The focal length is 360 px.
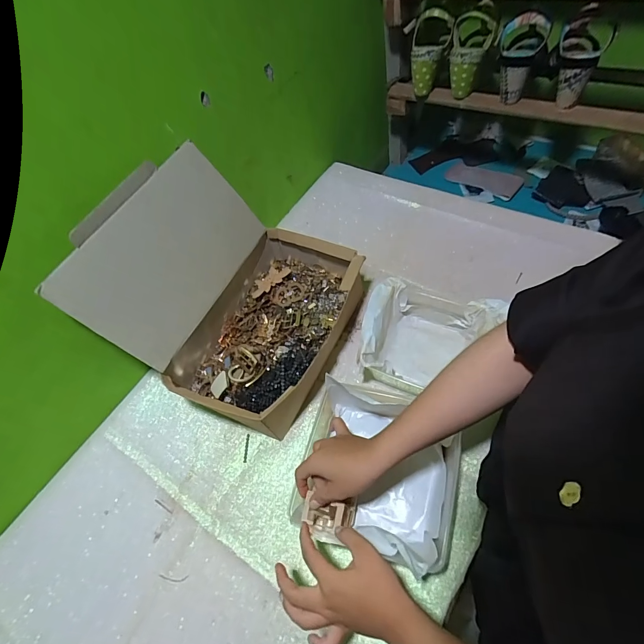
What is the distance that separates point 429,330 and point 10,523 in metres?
0.736

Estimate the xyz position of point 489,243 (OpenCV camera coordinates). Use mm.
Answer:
(321, -152, 689)

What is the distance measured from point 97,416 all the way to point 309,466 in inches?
16.58

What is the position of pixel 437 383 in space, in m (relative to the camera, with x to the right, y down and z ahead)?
(0.127, 0.068, 0.396)

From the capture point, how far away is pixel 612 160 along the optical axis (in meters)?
0.847

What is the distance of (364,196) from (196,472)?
2.090 ft

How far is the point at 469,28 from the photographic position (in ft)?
2.210

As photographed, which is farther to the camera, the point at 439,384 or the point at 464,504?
the point at 464,504

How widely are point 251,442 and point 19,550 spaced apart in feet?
1.236

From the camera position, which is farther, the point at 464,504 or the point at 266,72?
the point at 266,72

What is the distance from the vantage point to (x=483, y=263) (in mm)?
676

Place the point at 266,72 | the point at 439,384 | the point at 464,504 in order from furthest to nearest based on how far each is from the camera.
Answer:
the point at 266,72
the point at 464,504
the point at 439,384

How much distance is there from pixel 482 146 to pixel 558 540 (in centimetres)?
107.0

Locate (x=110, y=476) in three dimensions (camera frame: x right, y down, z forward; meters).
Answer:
(-0.344, 0.252, 0.584)

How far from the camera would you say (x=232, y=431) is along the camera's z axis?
1.925 ft

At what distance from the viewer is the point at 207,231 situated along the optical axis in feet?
1.988

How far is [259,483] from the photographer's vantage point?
546 millimetres

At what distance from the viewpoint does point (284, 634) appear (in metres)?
0.445

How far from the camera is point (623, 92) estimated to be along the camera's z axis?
0.658 meters

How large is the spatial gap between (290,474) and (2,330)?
459 millimetres

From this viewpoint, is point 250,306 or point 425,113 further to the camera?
point 425,113

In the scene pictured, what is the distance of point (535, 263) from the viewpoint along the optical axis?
0.644m

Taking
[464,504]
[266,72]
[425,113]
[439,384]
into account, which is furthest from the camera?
[425,113]
